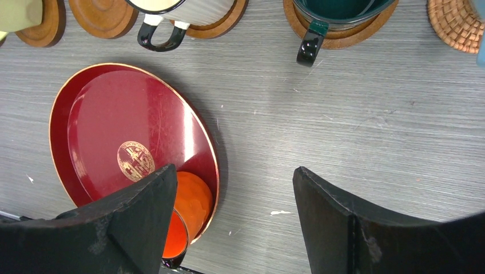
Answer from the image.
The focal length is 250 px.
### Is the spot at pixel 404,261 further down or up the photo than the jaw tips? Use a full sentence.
The spot at pixel 404,261 is further down in the photo.

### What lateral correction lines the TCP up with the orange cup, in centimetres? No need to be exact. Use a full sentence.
The lateral offset of the orange cup from the gripper fingertips is 5cm to the left.

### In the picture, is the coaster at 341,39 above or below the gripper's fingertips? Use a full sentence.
In the picture, the coaster at 341,39 is above the gripper's fingertips.

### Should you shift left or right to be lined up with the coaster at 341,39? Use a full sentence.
Aligning the TCP with the coaster at 341,39 requires a shift to the right.

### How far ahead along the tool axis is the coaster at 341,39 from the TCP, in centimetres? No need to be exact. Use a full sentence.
The gripper's remaining advance to be level with the coaster at 341,39 is 16cm.

